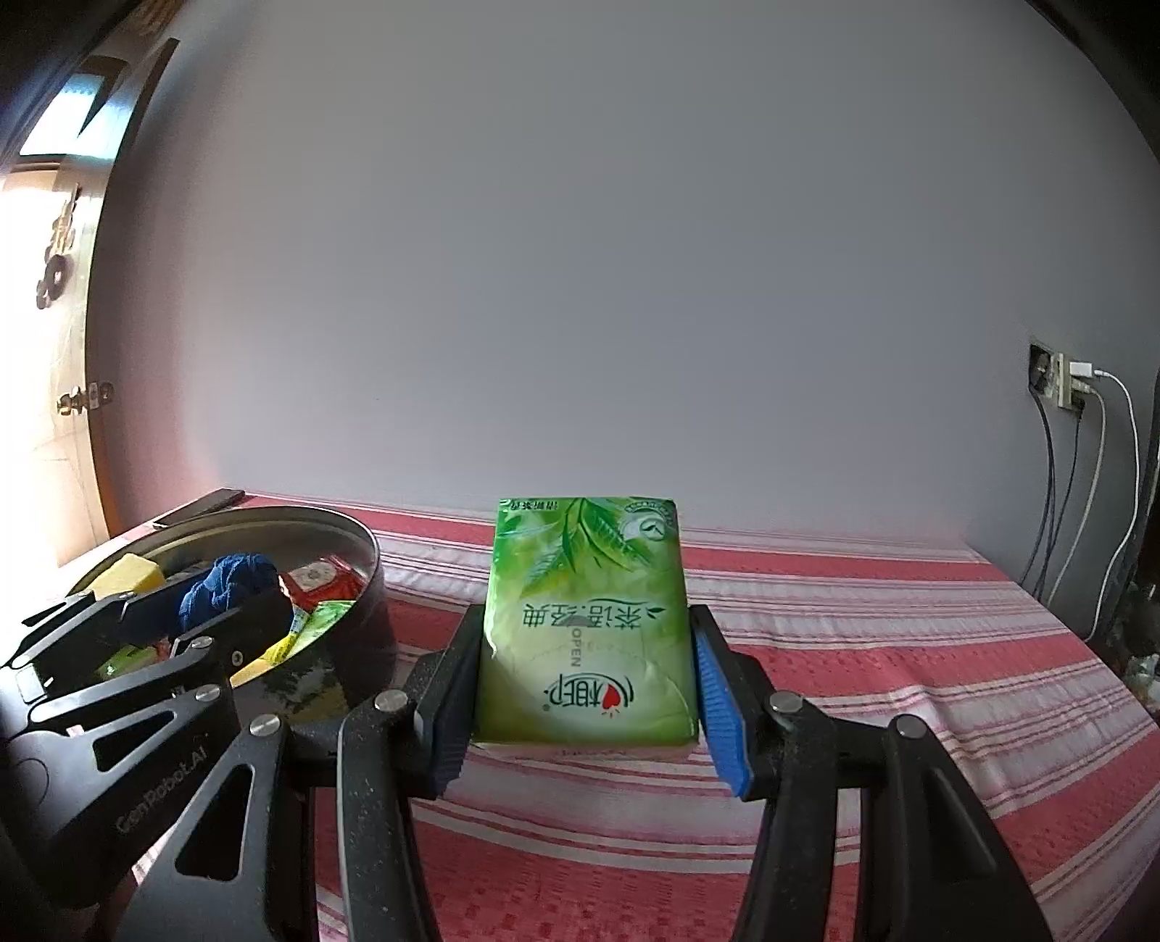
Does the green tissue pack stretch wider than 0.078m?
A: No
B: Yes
A: No

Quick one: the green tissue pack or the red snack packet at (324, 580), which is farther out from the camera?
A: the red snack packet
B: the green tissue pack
A: the red snack packet

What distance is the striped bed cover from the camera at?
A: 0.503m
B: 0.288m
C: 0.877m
B: 0.288m

